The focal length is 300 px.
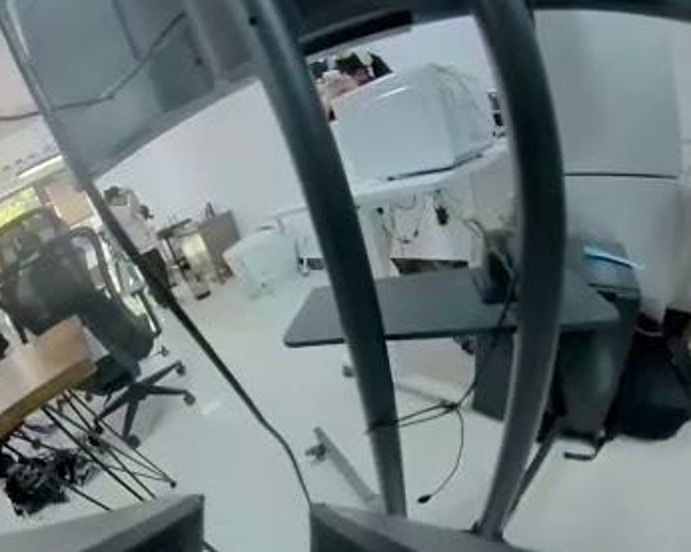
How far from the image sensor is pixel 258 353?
1.692 m

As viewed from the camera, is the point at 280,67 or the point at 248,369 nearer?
the point at 280,67

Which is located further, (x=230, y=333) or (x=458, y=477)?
(x=230, y=333)

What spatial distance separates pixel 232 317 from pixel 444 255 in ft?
5.339

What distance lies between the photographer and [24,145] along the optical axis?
2.660 m

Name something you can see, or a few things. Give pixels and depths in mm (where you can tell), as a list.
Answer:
- poles (322, 181): 309 mm
- cable (226, 373)

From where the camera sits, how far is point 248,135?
265.8 cm

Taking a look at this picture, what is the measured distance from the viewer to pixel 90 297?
3.106 ft

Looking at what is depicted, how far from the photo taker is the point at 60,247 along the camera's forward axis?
821 millimetres

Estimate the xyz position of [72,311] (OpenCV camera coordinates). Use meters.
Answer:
(-1.074, 0.089, 0.888)

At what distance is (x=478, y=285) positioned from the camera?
1.587 feet

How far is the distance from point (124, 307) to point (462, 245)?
190.0 cm

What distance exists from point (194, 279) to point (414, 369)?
2874 millimetres

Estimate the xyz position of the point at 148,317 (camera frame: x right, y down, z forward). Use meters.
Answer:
(-1.020, 0.181, 1.347)

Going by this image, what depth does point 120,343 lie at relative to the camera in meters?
1.047

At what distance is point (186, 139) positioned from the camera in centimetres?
319.7

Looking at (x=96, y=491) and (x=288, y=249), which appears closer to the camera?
(x=96, y=491)

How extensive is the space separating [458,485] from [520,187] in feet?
2.756
